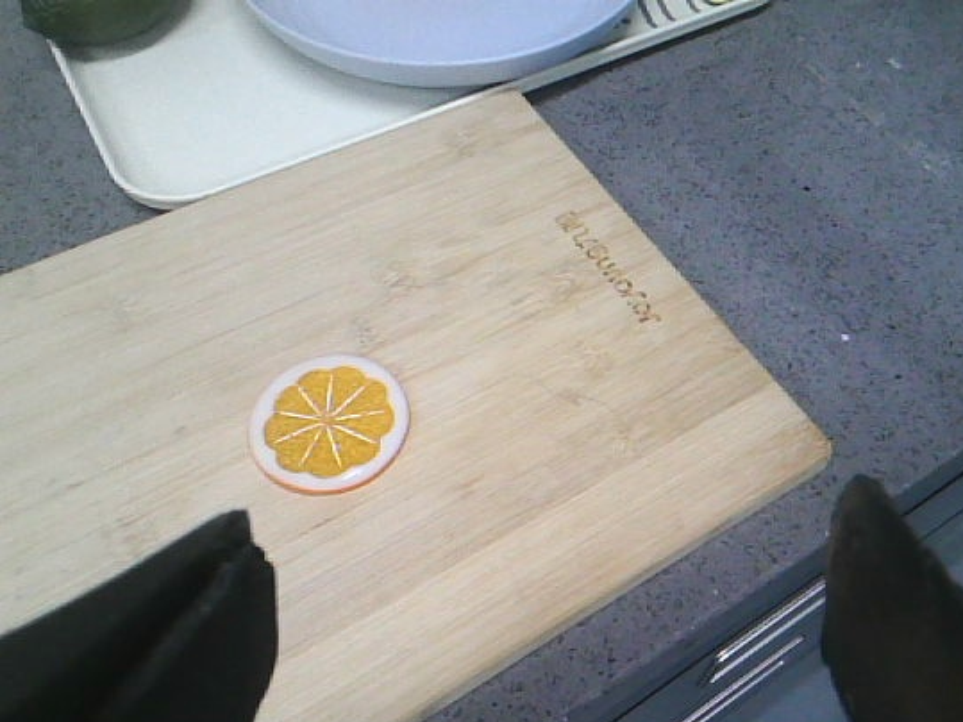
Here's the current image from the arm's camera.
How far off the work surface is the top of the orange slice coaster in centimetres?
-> 1.6 centimetres
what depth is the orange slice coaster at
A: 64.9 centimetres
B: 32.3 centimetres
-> B
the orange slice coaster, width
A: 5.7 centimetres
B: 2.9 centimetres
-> A
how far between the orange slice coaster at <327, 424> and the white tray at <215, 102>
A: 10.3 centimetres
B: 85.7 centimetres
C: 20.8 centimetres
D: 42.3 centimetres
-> C
